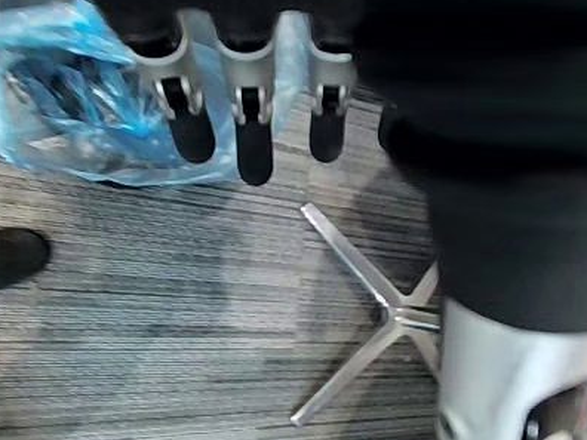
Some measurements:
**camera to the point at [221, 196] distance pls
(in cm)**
63.1 cm

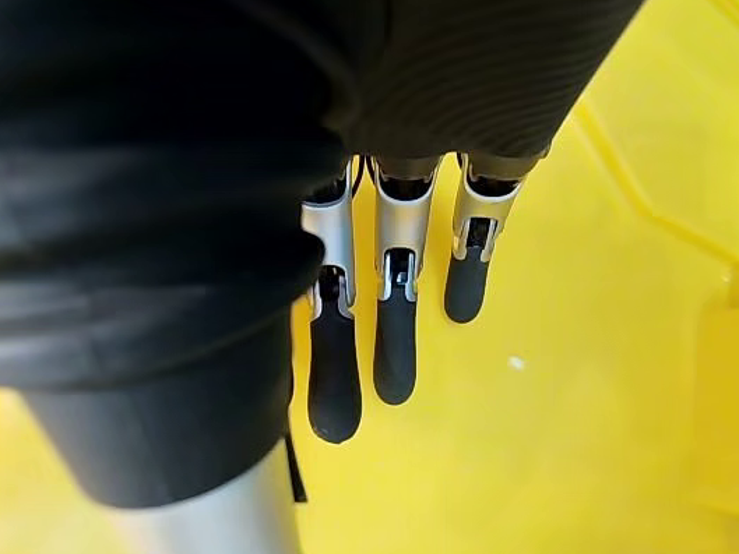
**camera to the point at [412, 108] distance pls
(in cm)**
7.0 cm

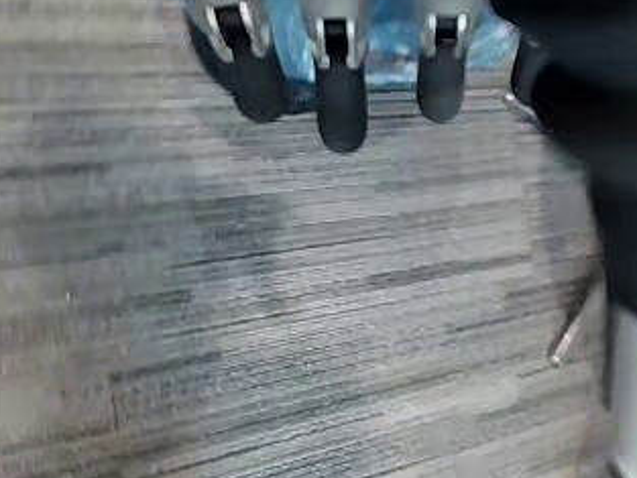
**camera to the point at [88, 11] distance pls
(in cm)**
57.2 cm

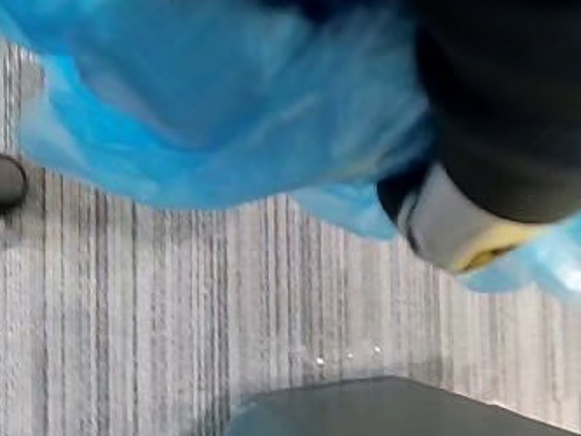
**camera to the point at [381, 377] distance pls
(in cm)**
68.6 cm

